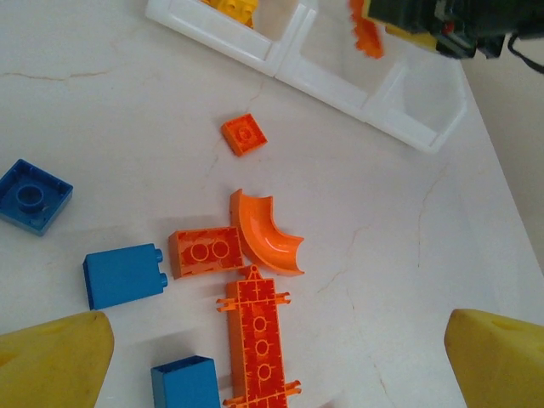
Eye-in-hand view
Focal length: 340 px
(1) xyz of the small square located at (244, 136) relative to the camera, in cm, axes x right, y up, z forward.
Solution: (-2.5, 6.1, 30.3)
